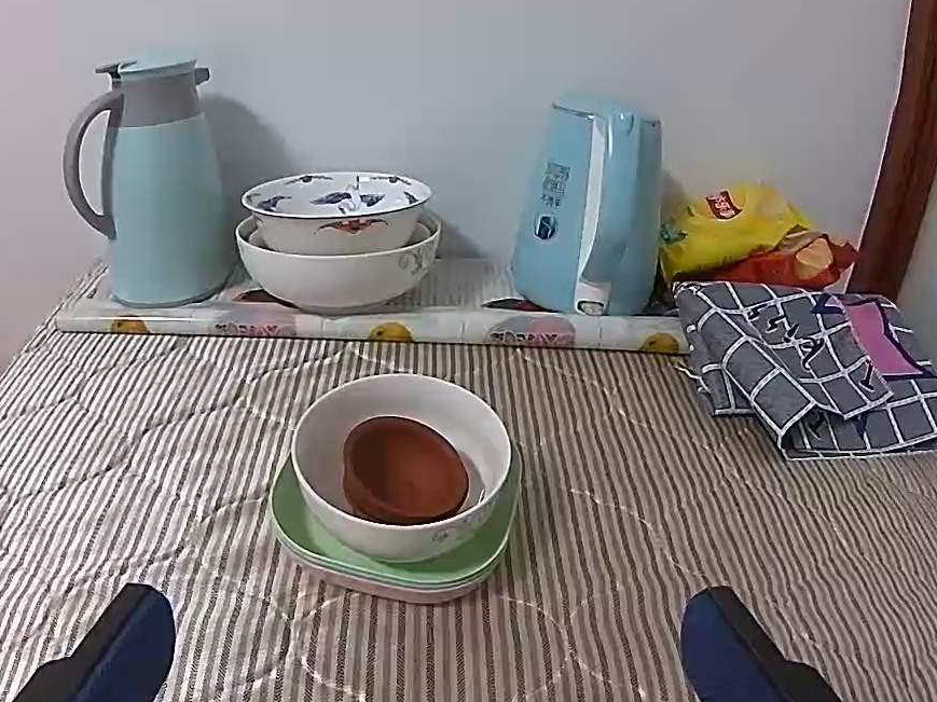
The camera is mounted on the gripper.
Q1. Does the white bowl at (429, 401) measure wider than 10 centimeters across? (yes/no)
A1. yes

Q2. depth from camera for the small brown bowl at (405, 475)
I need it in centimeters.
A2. 37.6 centimeters

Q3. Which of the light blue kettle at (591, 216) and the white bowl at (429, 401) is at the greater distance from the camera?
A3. the light blue kettle

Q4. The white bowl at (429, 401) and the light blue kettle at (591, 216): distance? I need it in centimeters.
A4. 26.5 centimeters

